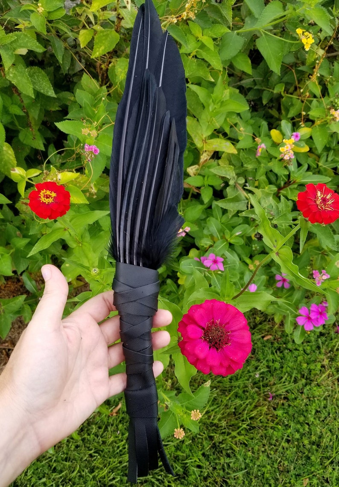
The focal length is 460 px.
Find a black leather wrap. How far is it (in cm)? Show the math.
Position in the image: (140, 365)
Opposite edges: (134, 266), (146, 474)
Apparent span = √((146 - 134)² + (474 - 266)²) = 208 px
Actual span ≈ 22.4 cm
Distance from the camera = focal length × actual span / apparent span = 460 × 22.4 / 208 = 49.5 cm
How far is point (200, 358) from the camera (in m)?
0.462
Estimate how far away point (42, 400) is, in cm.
49.7
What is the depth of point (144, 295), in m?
0.472
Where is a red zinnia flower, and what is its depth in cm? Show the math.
Position in the image: (214, 337)
Opposite edges: (194, 305), (236, 369)
Apparent span = √((236 - 194)² + (369 - 305)²) = 77 px
Actual span ≈ 7.8 cm
Distance from the camera = focal length × actual span / apparent span = 460 × 7.8 / 77 = 46.6 cm
